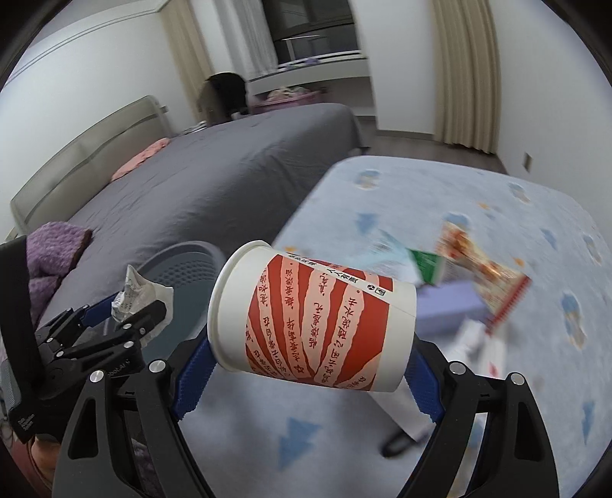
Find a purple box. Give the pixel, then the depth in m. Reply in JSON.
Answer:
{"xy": [451, 302], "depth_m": 0.183}

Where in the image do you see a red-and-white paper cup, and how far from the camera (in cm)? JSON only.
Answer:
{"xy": [313, 321], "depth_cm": 8.5}

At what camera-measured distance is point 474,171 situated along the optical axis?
0.40 meters

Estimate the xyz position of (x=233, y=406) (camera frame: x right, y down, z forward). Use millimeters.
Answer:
(-75, 146, 197)

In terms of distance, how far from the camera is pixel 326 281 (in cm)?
9.2

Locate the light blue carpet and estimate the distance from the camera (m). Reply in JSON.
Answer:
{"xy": [440, 199], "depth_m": 0.356}

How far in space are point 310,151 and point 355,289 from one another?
0.86 m

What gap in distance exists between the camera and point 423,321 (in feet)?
0.62

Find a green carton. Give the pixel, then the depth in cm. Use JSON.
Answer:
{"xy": [428, 264], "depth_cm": 20.3}

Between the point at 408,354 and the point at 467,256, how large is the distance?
158mm

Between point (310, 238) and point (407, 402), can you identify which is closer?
point (407, 402)

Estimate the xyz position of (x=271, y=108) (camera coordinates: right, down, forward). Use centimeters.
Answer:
(-36.9, -157.4, 203.5)

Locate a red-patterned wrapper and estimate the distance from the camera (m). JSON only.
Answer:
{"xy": [482, 268], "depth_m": 0.167}

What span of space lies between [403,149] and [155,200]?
5.537ft

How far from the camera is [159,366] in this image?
0.226 ft

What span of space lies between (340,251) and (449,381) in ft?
0.85

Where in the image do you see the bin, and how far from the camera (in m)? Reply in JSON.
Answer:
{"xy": [179, 264], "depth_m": 0.414}

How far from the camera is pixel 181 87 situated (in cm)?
201.9

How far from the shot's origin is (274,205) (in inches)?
28.79

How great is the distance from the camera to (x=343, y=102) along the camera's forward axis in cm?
222.9

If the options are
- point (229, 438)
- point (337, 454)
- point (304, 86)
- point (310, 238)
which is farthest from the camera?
point (304, 86)

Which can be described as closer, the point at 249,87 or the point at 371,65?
the point at 371,65

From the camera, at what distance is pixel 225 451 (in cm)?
16.2
